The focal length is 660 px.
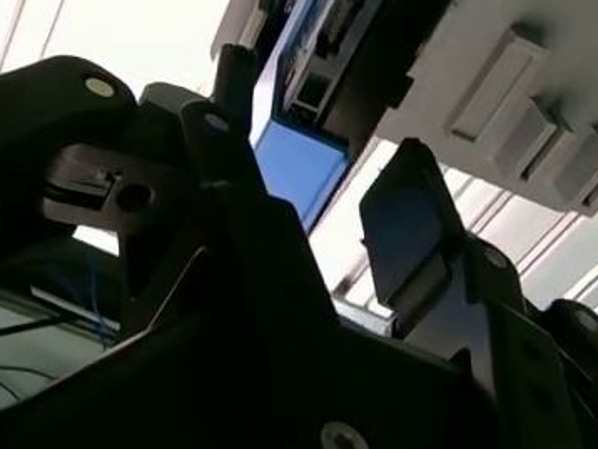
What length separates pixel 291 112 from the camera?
0.510 feet

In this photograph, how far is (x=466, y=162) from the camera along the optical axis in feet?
1.09

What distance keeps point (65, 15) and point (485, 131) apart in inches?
7.98

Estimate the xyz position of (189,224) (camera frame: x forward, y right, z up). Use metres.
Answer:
(0.098, -0.016, 0.000)

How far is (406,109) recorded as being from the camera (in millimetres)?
315

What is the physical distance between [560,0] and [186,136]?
235 millimetres

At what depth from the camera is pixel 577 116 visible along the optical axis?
319mm

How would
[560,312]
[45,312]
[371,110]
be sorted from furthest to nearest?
[45,312]
[371,110]
[560,312]

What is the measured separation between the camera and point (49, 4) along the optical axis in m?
0.29

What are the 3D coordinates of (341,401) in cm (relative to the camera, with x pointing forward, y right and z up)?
(7.1, 0.4, -1.8)

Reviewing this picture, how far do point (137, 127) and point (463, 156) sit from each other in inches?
9.79

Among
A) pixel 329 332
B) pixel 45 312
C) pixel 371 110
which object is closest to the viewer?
pixel 329 332

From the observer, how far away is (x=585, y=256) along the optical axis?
1.246 feet

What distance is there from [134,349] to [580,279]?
0.36 meters

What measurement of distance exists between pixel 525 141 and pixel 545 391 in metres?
0.24

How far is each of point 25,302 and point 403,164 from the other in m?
1.25

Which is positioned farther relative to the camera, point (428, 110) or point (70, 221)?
point (428, 110)

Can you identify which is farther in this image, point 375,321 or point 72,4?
point 375,321

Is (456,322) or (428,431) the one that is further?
(456,322)

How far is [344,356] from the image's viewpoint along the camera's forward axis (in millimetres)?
78

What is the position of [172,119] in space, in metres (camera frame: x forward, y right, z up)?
(0.112, -0.022, 0.018)

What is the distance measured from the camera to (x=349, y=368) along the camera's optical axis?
7.6 cm

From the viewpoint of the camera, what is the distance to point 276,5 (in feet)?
0.89
